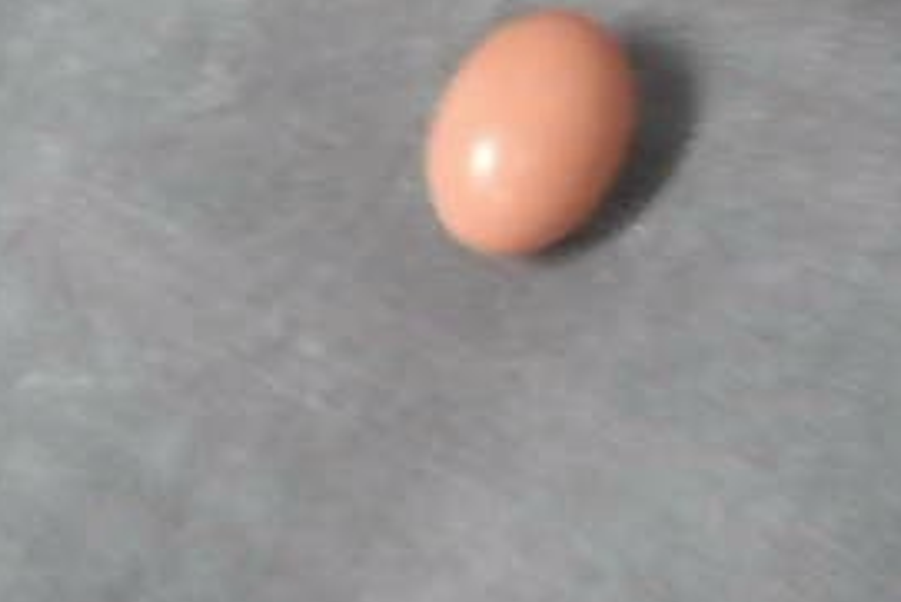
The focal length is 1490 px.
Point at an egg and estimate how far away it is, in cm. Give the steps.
Pixel: (540, 111)
Edges: (464, 244), (596, 25)
Size in the image = √((596 − 464)² + (244 − 25)²) = 256 px
Physical size ≈ 5.8 cm
Depth = focal length × physical size / size in the image = 1490 × 5.8 / 256 = 33.8 cm
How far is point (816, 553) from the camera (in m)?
0.31
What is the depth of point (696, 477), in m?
0.32
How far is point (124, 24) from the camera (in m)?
0.44
